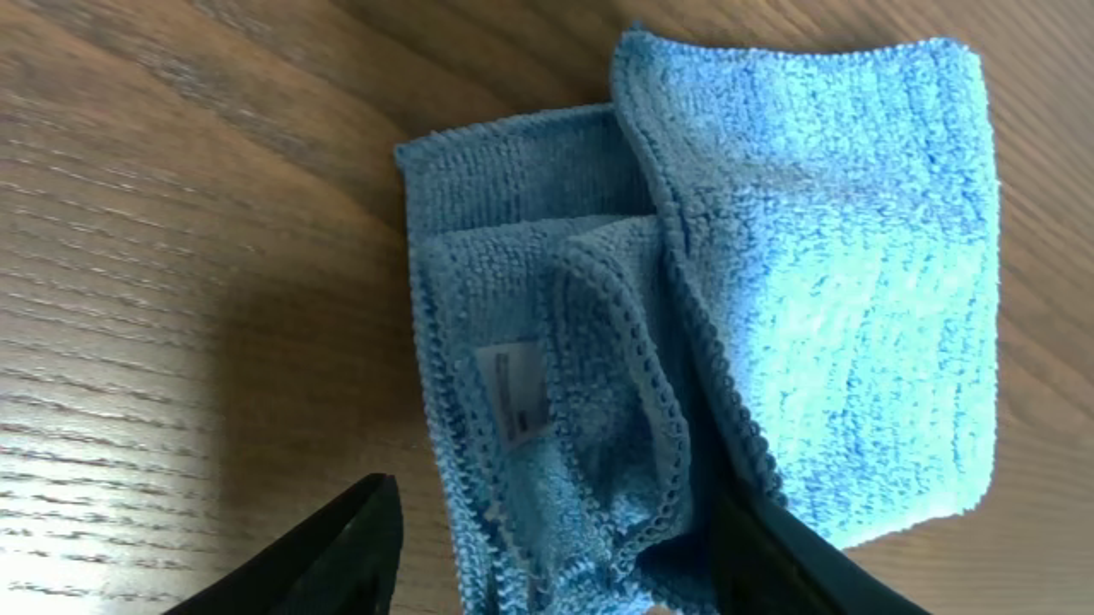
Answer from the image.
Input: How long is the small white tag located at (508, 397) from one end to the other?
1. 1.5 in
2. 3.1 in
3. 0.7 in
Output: 3
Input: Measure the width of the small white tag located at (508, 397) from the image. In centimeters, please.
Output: 1.0 cm
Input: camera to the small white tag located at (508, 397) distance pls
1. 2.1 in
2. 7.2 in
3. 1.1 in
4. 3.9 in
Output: 4
